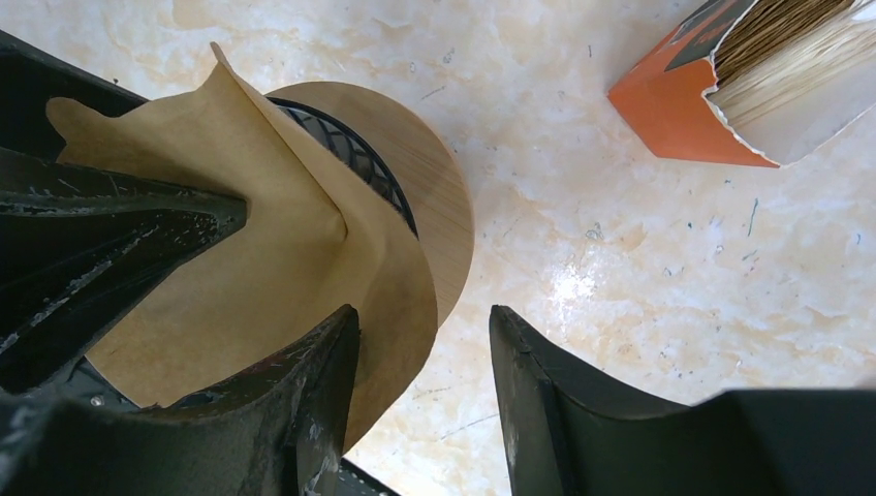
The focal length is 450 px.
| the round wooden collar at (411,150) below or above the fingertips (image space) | above |
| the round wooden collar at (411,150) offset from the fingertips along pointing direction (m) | 0.06 |
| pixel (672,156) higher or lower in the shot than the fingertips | higher |
